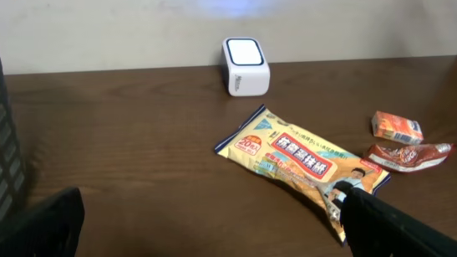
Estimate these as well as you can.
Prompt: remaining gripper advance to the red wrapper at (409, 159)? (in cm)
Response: approx. 26.5 cm

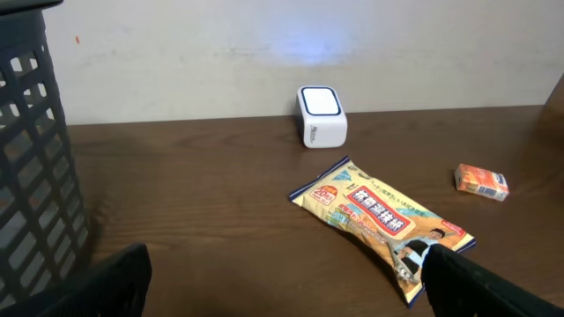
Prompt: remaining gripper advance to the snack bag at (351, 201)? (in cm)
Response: approx. 25.7 cm

